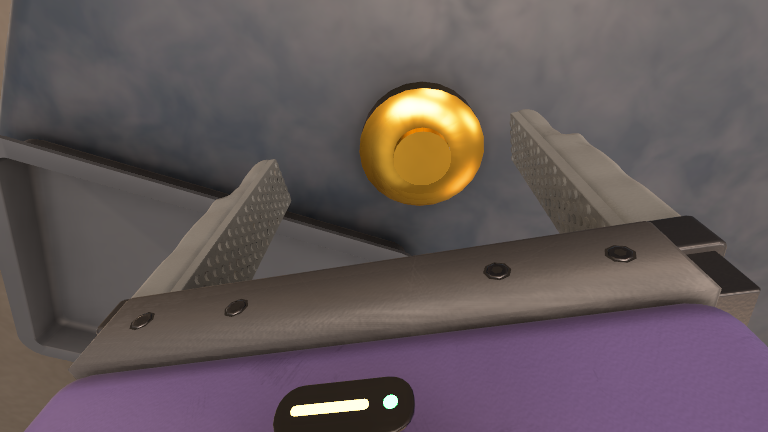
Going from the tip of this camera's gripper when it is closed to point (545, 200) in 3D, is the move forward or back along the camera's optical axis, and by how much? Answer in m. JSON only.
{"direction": "back", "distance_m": 0.047}

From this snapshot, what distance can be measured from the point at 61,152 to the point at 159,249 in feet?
0.366

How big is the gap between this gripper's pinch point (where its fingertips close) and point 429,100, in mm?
89

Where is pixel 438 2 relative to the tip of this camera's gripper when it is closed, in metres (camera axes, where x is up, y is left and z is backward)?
(0.110, -0.031, -0.061)

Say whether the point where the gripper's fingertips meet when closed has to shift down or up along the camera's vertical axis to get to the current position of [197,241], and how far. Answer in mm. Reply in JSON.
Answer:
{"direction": "down", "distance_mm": 36}

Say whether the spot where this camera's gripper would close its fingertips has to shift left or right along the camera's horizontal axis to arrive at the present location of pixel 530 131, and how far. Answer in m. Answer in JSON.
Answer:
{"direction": "right", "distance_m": 0.052}

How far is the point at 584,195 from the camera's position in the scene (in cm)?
10.3

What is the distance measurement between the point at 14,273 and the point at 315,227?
27.3cm

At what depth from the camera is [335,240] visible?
0.988ft

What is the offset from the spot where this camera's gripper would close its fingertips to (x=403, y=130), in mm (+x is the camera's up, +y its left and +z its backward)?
(32, -9, -79)

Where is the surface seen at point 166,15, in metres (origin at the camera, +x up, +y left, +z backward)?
(0.134, 0.145, -0.254)

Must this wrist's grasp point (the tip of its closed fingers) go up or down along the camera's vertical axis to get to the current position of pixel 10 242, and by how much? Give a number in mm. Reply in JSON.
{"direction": "down", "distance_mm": 49}

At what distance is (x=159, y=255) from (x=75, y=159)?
0.113m

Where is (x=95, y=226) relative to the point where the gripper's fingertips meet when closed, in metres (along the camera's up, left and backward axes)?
(-0.037, 0.262, -0.156)

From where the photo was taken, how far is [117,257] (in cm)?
35.8

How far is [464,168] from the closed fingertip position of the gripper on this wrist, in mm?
106

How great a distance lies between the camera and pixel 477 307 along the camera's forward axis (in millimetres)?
62

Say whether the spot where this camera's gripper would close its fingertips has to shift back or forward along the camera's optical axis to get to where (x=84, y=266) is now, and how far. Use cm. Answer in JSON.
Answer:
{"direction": "forward", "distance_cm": 18.1}

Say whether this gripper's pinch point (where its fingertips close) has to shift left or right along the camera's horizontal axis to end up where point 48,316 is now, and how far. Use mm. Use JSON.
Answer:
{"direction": "left", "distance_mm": 343}

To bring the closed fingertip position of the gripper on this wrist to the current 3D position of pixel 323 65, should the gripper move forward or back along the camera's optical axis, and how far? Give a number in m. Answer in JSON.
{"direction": "forward", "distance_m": 0.083}
